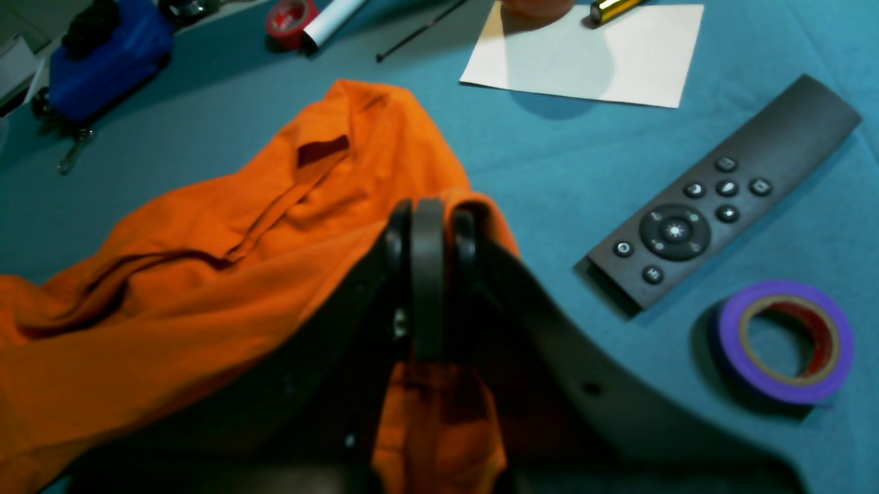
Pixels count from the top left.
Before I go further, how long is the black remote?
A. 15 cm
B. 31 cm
A
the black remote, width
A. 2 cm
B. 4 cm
B
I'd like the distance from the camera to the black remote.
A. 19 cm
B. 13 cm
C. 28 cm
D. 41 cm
A
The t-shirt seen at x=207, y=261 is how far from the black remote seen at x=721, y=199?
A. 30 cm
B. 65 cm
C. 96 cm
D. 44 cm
A
